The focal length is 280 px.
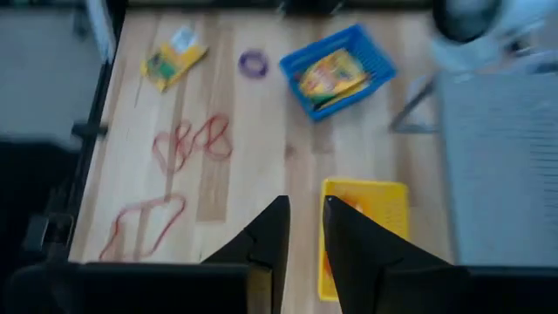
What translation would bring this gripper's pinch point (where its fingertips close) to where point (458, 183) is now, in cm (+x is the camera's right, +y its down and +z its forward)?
(17.2, 0.7, 17.8)

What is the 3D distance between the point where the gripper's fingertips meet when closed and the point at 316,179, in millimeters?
342

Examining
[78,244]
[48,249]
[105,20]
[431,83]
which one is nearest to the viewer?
[431,83]

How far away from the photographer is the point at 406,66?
1.658 feet

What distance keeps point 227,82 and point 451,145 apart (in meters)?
0.365

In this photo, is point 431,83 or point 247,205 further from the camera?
point 247,205

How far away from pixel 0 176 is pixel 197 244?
13.61 inches

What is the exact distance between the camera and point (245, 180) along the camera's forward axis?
44.8cm

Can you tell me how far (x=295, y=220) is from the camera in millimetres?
428

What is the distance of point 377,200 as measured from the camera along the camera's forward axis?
1.376ft

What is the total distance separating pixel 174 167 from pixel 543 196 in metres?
0.470

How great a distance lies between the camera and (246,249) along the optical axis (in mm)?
63

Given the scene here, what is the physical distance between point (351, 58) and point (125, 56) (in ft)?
1.360

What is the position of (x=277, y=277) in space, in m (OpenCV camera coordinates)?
(0.000, 0.030, 0.070)

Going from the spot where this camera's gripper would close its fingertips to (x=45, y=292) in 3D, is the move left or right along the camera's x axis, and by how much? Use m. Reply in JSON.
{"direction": "left", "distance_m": 0.040}

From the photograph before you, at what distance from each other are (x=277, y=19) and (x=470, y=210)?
0.459m

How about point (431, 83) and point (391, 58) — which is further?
point (391, 58)

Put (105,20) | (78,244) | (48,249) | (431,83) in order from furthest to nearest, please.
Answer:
(105,20), (78,244), (48,249), (431,83)

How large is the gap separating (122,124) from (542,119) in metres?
0.584

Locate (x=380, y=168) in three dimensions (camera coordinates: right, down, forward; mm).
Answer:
(161, 16, 450)

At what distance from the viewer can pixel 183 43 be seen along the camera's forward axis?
0.519m

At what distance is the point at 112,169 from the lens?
1.502 ft

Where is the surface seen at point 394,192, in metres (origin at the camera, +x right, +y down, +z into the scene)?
(0.161, 0.047, 0.393)

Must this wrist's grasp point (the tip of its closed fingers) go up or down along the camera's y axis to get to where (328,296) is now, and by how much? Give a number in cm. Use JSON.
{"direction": "down", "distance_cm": 15.1}

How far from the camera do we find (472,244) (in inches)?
10.57

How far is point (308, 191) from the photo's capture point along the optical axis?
17.39 inches
